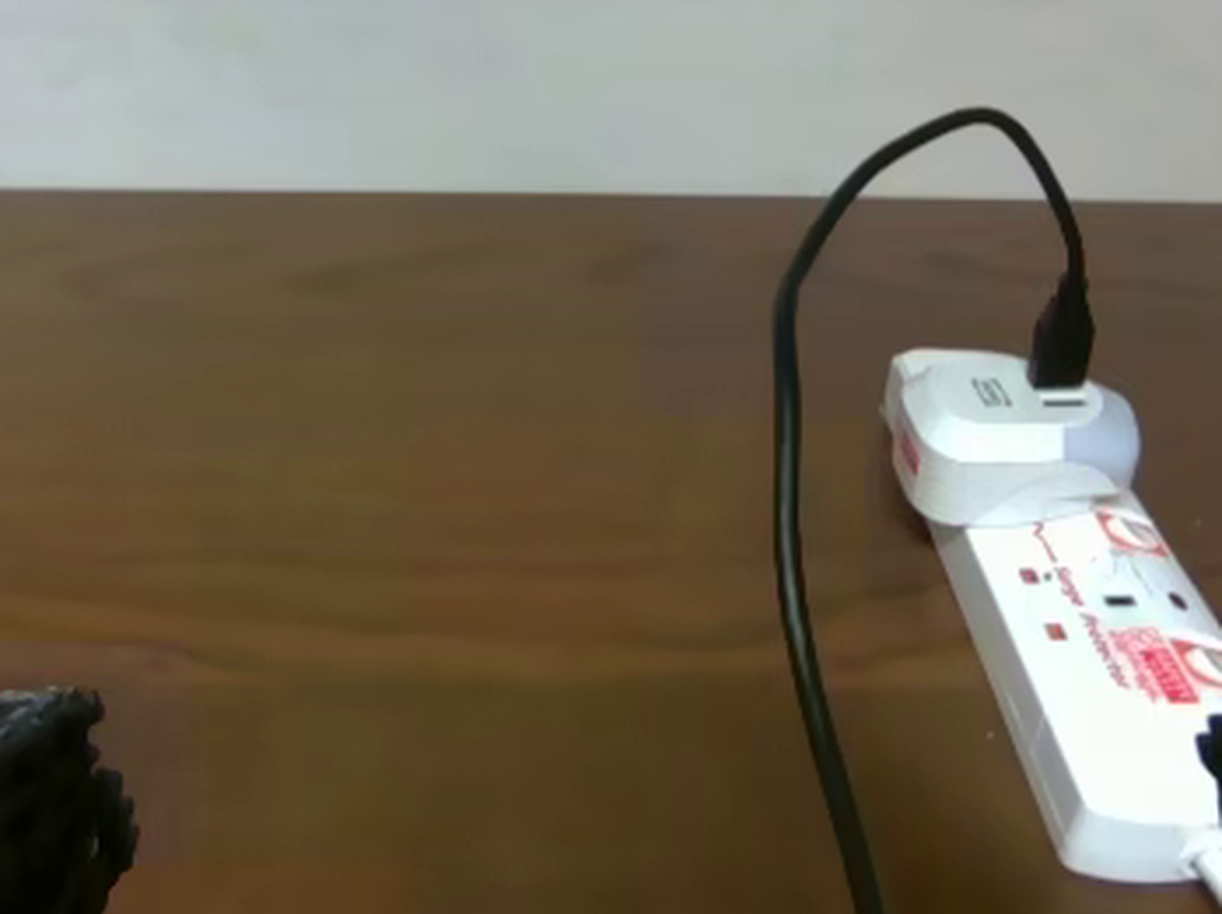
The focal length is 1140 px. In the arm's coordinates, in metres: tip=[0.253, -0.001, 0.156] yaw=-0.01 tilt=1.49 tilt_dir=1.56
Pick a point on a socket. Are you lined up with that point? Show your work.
Socket: pixel (1097, 635)
Where the gripper would land if lowered vertically: below the image
Error right in the image ≈ 0.126 m
Error up in the image ≈ 0.165 m
Image right, in the arm's axes = (cos(yaw), sin(yaw)) = (cos(-0.01), sin(-0.01)) = (1.000, -0.010)
Image up, in the arm's axes = (-sin(yaw), cos(yaw)) = (0.010, 1.000)
Move = error right × image right + error up × image up = 0.126 × (1.000, -0.010) + 0.165 × (0.010, 1.000) = (0.128, 0.164) m
Target = tip + move = (0.253, -0.001) + (0.128, 0.164) = (0.381, 0.163) m
Length of the move = √(0.128² + 0.164²) = 0.208 m
Lined up (within 0.02 m)? 0.208 ≥ 0.02, so no
